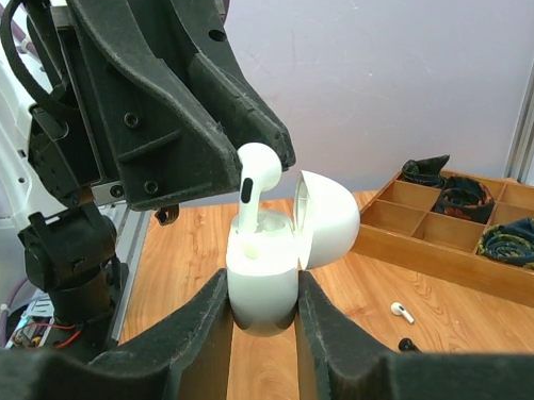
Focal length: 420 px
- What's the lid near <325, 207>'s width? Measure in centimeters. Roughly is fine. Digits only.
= 2
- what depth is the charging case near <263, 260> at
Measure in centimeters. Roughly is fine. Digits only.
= 11
